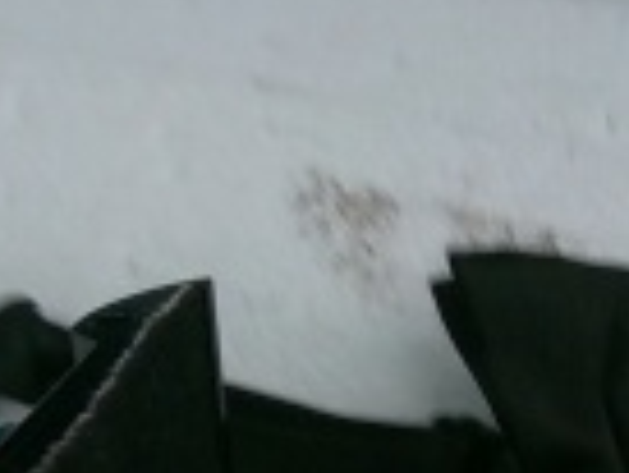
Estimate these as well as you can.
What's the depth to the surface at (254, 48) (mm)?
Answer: 212 millimeters
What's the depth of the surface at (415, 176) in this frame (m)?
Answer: 0.194 meters
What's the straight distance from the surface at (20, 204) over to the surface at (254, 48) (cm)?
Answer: 5.5 centimeters
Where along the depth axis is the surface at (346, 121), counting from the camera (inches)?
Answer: 7.9 inches
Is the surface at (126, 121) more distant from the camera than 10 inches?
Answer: No
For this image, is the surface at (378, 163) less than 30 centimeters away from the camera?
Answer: Yes
